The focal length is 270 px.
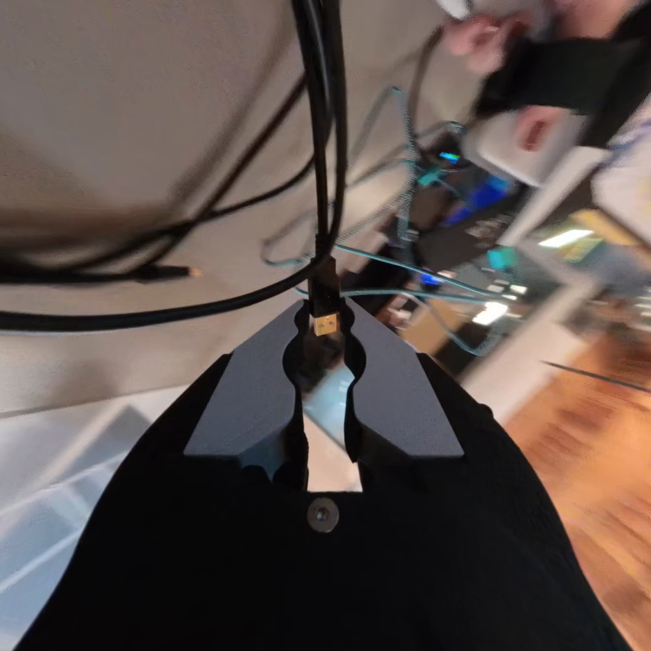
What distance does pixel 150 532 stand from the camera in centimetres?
5.0

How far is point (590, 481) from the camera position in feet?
7.855

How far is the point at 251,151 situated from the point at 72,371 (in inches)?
6.46

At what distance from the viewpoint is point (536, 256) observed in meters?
3.555

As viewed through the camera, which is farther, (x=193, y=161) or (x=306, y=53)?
(x=193, y=161)

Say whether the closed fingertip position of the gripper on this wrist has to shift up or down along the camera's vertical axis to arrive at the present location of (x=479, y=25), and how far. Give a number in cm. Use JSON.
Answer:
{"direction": "up", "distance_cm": 13.9}

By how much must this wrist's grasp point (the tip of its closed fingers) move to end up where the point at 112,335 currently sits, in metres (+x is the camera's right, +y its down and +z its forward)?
(-0.130, 0.020, 0.013)

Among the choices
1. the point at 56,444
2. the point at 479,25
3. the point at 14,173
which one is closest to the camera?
the point at 14,173

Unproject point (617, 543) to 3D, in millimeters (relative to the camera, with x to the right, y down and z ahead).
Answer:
(2290, 1708, 2141)

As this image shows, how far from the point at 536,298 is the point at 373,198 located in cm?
431.6

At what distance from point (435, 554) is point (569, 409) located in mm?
4640

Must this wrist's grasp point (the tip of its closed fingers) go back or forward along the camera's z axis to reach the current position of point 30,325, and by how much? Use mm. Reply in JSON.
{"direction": "back", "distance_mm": 80}

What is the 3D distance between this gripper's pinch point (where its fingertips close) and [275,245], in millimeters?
123

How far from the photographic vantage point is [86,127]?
89 millimetres

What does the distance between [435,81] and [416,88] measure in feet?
0.124

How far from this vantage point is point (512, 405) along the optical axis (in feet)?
12.023

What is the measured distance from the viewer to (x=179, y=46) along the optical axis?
3.63 inches

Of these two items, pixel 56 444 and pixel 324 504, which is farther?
pixel 56 444

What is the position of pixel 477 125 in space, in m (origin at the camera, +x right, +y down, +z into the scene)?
(0.094, -0.123, 0.168)

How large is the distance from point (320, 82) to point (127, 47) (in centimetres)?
6.4

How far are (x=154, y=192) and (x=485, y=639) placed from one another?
0.545 ft

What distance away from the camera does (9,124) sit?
0.075m

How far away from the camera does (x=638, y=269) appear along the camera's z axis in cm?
330.5

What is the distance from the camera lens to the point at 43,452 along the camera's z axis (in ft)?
0.618

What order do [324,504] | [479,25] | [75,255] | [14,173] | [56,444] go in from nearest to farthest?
[324,504]
[14,173]
[75,255]
[479,25]
[56,444]

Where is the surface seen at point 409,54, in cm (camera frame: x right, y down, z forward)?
(6.1, -19.8, 19.9)

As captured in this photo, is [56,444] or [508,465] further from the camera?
[56,444]
